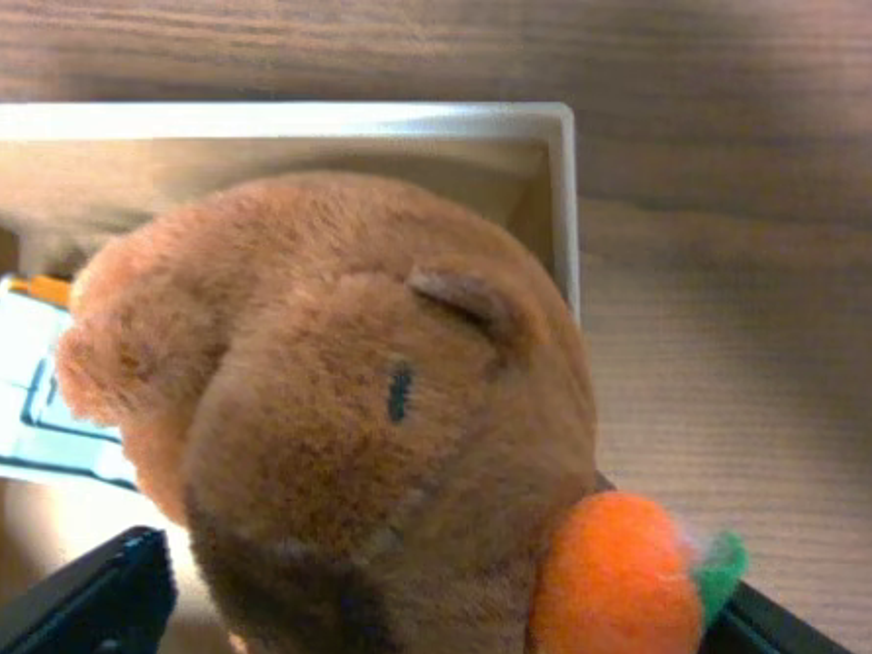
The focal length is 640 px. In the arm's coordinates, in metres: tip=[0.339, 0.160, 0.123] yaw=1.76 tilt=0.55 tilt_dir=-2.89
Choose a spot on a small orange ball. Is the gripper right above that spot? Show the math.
Small orange ball: at (620, 613)
Spot straight below the gripper: (396, 583)
Offset right in the picture ≈ 0.027 m
Offset up in the picture ≈ 0.002 m
Picture right, in the arm's axes = (cos(yaw), sin(yaw)) = (cos(1.76), sin(1.76)) = (-0.188, 0.982)
Picture up, in the arm's axes = (-sin(yaw), cos(yaw)) = (-0.982, -0.188)
Move = offset right · picture right + offset up · picture up = 0.027 · (-0.188, 0.982) + 0.002 · (-0.982, -0.188) = (-0.007, 0.026) m
New position = tip + move = (0.339, 0.160) + (-0.007, 0.026) = (0.332, 0.186) m
Length of the move = √((-0.007)² + 0.026²) = 0.027 m
Lined up (within 0.02 m)? 0.027 ≥ 0.02, so no
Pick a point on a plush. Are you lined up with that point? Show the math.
Plush: at (322, 353)
Spot straight below the gripper: (396, 583)
Offset right in the picture ≈ -0.010 m
Offset up in the picture ≈ 0.033 m
Picture right, in the arm's axes = (cos(yaw), sin(yaw)) = (cos(1.76), sin(1.76)) = (-0.188, 0.982)
Picture up, in the arm's axes = (-sin(yaw), cos(yaw)) = (-0.982, -0.188)
Move = offset right · picture right + offset up · picture up = -0.010 · (-0.188, 0.982) + 0.033 · (-0.982, -0.188) = (-0.031, -0.016) m
New position = tip + move = (0.339, 0.160) + (-0.031, -0.016) = (0.308, 0.144) m
Length of the move = √((-0.031)² + (-0.016)²) = 0.035 m
Lined up (within 0.02 m)? 0.035 ≥ 0.02, so no
